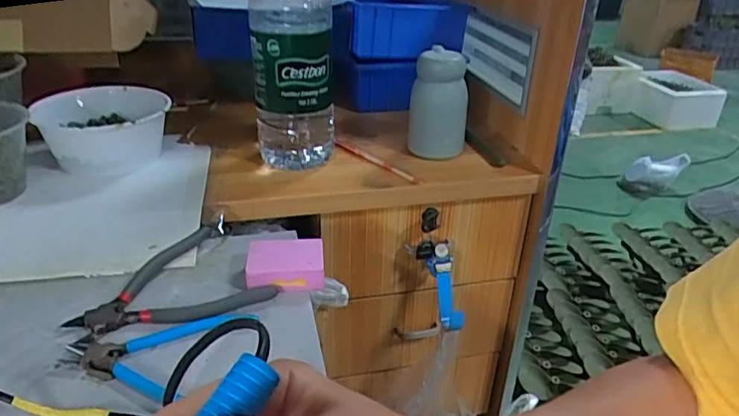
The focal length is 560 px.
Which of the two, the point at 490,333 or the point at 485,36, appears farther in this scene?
the point at 485,36

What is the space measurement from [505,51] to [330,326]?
603 millimetres

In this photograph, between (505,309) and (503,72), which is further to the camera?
(503,72)

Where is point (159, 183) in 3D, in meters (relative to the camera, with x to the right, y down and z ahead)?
(-0.275, -0.032, 0.729)

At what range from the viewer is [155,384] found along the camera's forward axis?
16.71 inches

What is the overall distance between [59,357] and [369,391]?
549 mm

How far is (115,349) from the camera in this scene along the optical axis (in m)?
0.46

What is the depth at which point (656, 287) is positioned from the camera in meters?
1.62

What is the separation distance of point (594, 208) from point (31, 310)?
90.33 inches

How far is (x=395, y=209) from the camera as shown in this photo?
2.490 ft

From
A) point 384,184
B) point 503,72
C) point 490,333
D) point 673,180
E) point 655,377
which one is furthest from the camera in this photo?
point 673,180

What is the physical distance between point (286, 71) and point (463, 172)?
27.5 centimetres

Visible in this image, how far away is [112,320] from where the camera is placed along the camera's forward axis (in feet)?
1.59

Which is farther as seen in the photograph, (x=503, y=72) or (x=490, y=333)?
(x=503, y=72)

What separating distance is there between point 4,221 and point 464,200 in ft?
1.83

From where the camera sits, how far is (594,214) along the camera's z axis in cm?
237.8

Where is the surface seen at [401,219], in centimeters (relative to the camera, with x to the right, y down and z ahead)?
(4.5, 1.6, 77.4)

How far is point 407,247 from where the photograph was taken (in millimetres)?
786

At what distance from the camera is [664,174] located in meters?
2.33

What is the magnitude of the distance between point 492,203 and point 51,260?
21.60 inches

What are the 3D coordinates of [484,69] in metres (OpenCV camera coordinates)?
(0.226, -0.271, 1.091)

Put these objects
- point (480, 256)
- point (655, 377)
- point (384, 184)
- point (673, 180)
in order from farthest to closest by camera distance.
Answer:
point (673, 180)
point (480, 256)
point (384, 184)
point (655, 377)

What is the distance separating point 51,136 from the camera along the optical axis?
710 millimetres
